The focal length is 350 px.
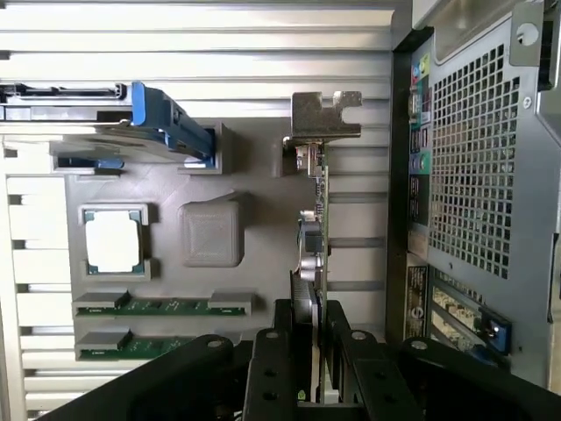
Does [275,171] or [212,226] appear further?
[275,171]

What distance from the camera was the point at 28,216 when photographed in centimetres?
29.9

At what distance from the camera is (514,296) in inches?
6.02

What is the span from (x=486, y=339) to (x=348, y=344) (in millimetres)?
113

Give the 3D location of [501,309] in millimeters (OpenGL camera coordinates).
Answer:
(106, -45, -162)

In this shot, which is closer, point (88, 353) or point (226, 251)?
point (226, 251)

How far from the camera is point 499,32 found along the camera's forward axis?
16.1cm

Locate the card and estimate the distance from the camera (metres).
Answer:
(313, 237), 0.148 metres

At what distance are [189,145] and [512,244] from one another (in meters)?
0.168

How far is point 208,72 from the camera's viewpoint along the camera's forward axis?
0.948 feet

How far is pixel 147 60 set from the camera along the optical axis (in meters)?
0.288

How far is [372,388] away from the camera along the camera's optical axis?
0.078m

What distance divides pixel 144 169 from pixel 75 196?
0.063 metres

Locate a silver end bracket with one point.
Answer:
(323, 117)

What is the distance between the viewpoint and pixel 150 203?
291 mm

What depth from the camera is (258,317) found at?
0.991 feet

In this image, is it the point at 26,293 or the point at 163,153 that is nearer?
the point at 163,153

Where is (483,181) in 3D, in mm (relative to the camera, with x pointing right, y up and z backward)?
(105, 17, -177)

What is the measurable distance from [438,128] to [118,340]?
294mm
